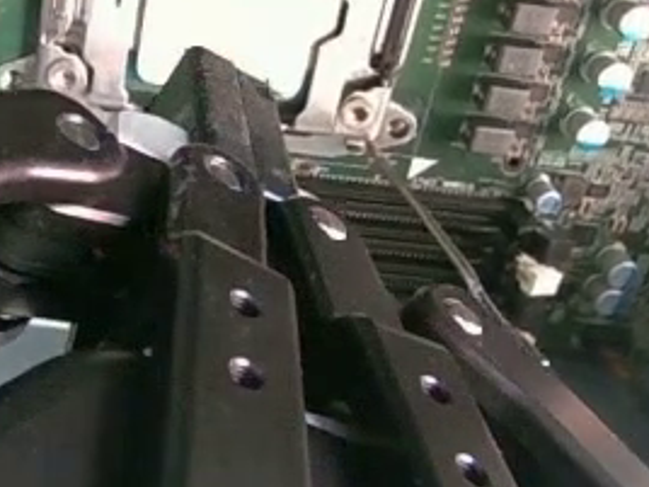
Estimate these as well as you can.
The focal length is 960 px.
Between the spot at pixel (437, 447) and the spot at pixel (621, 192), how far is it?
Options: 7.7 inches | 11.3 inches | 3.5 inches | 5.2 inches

7.7 inches

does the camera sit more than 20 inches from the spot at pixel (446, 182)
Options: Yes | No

No

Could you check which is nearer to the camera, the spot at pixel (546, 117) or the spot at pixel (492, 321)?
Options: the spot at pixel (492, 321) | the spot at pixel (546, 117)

the spot at pixel (492, 321)

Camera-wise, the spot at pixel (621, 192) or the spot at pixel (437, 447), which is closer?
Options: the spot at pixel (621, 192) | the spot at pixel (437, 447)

the spot at pixel (437, 447)

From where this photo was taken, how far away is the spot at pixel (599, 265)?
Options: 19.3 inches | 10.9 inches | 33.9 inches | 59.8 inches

10.9 inches

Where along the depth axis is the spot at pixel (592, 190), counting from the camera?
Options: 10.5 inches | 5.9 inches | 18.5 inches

10.5 inches

